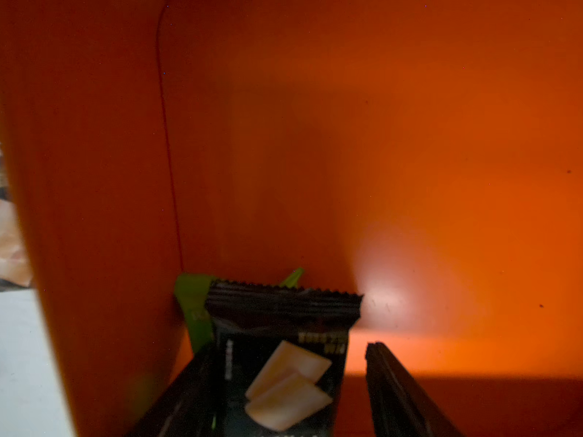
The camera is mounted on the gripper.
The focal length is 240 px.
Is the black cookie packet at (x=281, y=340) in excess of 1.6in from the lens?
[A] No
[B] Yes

B

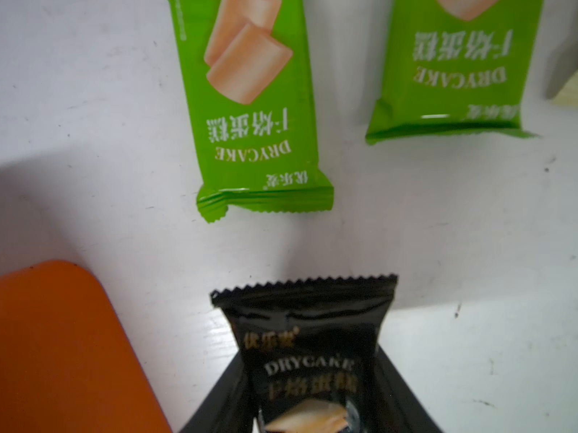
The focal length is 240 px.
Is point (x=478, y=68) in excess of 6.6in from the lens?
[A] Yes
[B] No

B

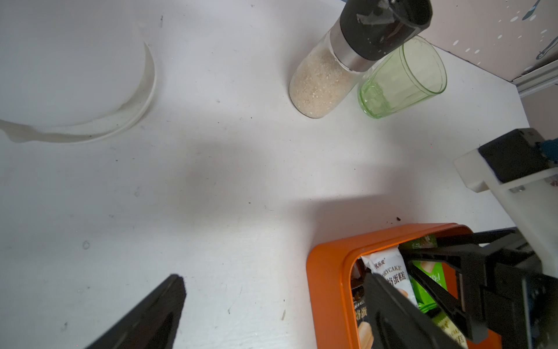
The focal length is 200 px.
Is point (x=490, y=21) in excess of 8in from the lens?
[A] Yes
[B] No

A

